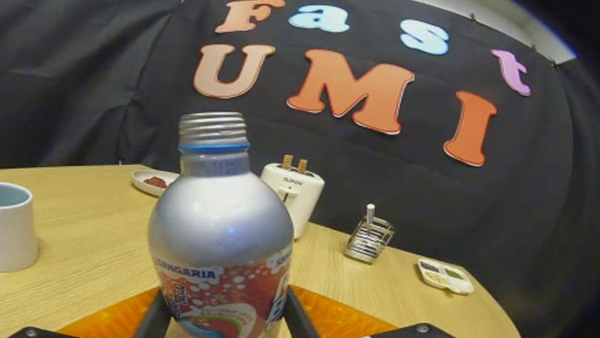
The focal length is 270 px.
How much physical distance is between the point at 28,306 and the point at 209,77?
3.114ft

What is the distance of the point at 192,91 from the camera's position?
92.0cm

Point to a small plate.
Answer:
(139, 180)

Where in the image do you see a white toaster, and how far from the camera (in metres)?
[295, 192], 0.549 metres

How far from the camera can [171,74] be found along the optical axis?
0.921m

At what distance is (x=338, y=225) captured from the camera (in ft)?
2.865

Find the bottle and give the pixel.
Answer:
(220,242)

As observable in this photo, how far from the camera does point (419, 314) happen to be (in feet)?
1.251

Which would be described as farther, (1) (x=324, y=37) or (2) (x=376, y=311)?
(1) (x=324, y=37)

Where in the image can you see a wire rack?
(368, 237)

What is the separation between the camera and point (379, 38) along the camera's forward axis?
0.796 metres

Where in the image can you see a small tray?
(446, 276)

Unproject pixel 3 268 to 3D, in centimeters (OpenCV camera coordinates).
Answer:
(-28.8, 11.2, 13.1)

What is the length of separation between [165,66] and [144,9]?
316 millimetres

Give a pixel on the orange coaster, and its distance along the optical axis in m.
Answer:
[345, 317], 0.103 m

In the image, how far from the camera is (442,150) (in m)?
0.798

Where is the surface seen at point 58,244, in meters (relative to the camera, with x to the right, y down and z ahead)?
(-0.302, 0.108, 0.234)

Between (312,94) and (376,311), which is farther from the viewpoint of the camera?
(312,94)

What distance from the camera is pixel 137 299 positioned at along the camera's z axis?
0.103m

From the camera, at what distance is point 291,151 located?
879 mm

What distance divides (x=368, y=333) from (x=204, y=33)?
1114mm

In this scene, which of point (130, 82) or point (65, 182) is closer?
point (65, 182)

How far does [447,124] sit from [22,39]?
1.353 meters
